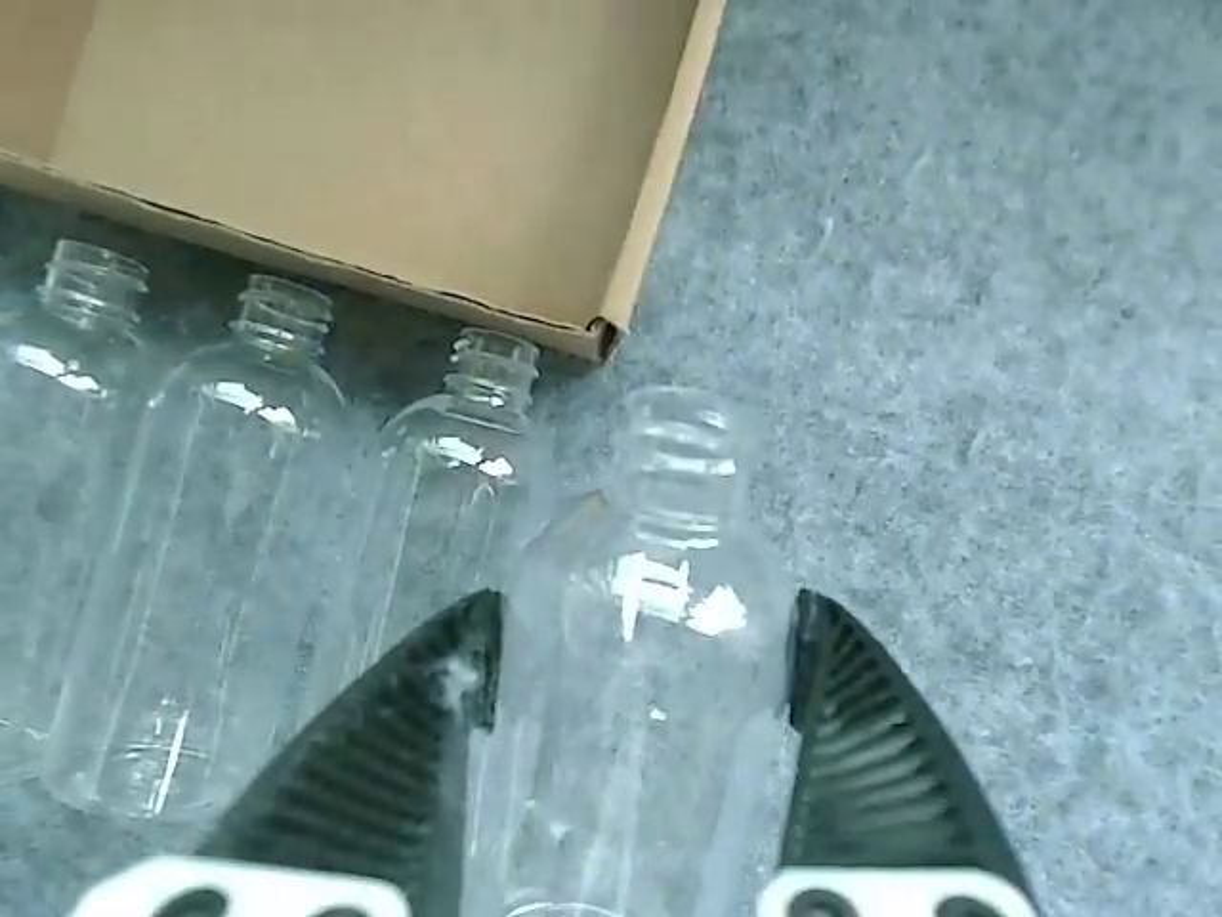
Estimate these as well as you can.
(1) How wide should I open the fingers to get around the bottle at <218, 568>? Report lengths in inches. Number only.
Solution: 2.0
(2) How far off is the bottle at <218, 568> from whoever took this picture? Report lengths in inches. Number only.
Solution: 8.0
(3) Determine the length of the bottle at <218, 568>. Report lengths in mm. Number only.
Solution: 127
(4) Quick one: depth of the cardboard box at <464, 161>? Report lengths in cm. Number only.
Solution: 21.4
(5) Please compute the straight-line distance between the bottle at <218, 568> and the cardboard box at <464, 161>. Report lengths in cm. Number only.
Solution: 11.5
